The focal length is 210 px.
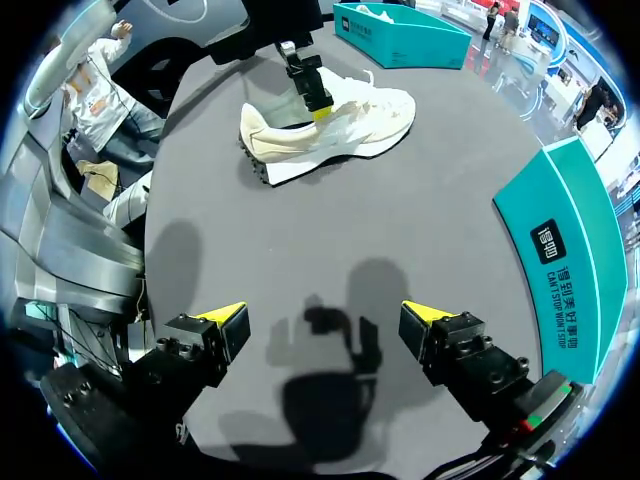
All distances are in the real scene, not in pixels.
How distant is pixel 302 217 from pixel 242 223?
0.294ft

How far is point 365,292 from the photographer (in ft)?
0.806

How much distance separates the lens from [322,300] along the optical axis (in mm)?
247

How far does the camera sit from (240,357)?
226 mm

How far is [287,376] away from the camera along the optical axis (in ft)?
0.705

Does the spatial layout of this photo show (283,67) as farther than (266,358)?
Yes

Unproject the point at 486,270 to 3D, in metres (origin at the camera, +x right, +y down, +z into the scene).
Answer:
(0.232, 0.057, 0.235)

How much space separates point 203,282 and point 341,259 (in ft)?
0.658

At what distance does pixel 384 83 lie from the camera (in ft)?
1.265

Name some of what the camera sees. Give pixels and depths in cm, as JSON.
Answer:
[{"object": "shoe", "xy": [335, 124], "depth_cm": 24.8}]

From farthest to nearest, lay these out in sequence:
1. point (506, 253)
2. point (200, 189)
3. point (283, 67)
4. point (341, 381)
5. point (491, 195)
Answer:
point (283, 67) > point (200, 189) > point (491, 195) > point (506, 253) > point (341, 381)

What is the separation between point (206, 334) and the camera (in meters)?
0.064

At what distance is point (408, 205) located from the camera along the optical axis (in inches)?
10.99

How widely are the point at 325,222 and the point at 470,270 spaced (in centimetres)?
21.5

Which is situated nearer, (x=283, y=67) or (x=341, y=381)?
(x=341, y=381)

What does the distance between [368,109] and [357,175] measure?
0.099 meters

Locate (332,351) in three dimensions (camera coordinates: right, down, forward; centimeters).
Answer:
(0.9, 14.5, 22.4)

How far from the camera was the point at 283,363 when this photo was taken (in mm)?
222
